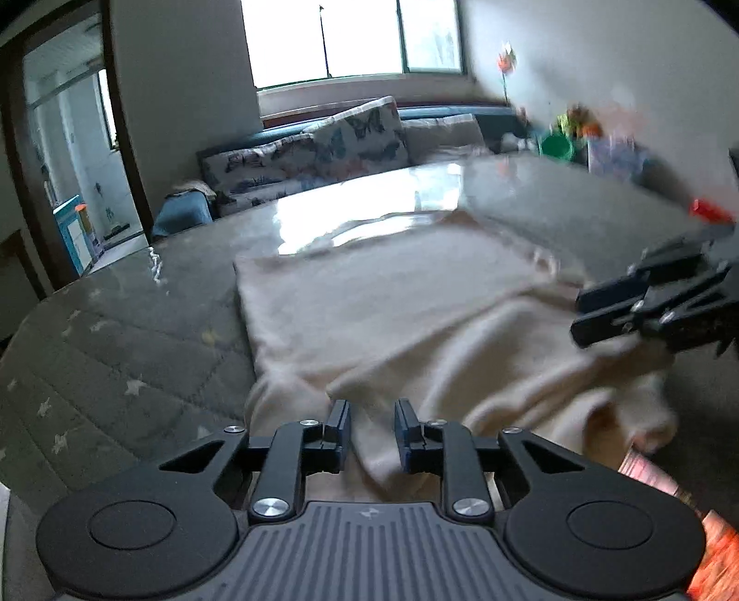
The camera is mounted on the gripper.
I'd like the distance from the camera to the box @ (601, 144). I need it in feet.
5.1 ft
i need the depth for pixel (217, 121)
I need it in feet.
5.1 ft
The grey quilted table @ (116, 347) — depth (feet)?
0.9 ft
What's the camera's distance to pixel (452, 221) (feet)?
1.3 ft
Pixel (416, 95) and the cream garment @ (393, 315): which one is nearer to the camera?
the cream garment @ (393, 315)
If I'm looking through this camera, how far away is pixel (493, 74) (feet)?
7.6 ft
